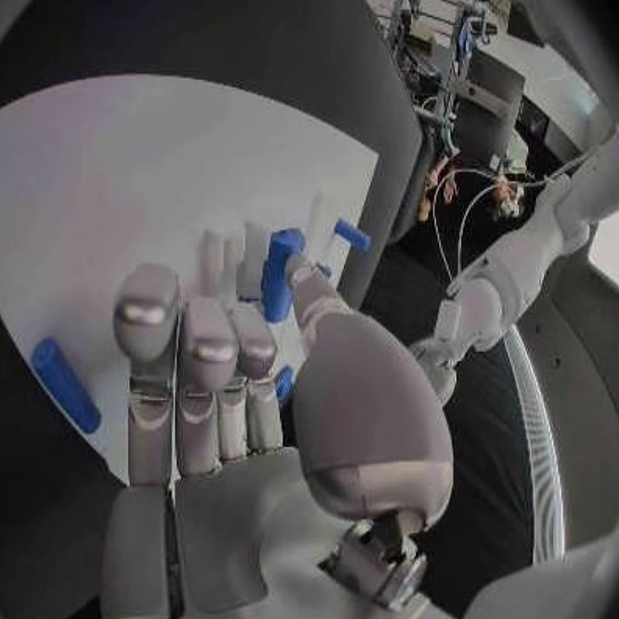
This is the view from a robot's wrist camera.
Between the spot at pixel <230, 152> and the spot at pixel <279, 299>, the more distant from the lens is the spot at pixel <279, 299>.
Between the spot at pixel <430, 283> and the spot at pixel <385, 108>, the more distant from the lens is the spot at pixel <430, 283>.
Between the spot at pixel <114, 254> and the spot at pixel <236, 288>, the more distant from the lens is the spot at pixel <236, 288>.
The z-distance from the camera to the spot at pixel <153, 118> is 0.064 metres.
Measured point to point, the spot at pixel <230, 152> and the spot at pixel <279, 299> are 0.092 metres apart.
